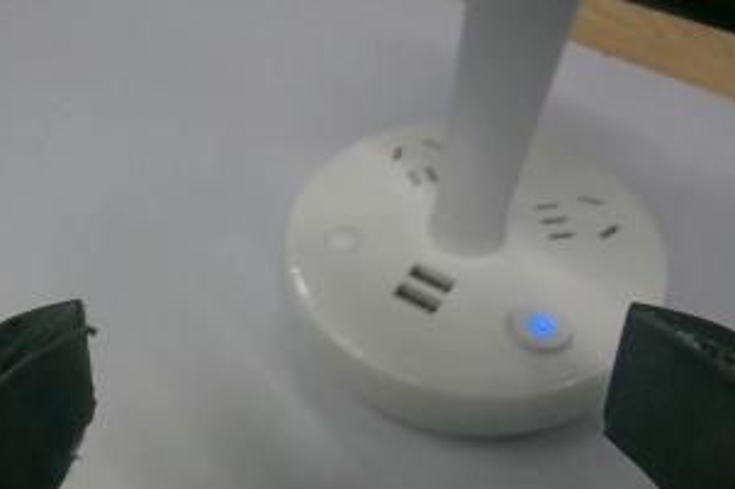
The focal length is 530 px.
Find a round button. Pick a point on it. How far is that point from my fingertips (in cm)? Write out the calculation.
Where the fingertips would meet: at (335, 322), depth ~ 11.2 cm
Round button: at (539, 324), depth ~ 14.3 cm
Ahead = object depth - fingertip depth = 14.3 - 11.2 = 3.1 cm
Right of the fingertips ~ 5.8 cm
Down from the fingertips ~ 0.3 cm
Total distance = sqrt(ahead**2 + right**2 + down**2) = sqrt(3.1**2 + 5.8**2 + 0.3**2) = 6.6 cm
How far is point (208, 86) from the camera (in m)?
0.282
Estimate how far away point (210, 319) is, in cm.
19.1
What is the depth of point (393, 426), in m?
0.162
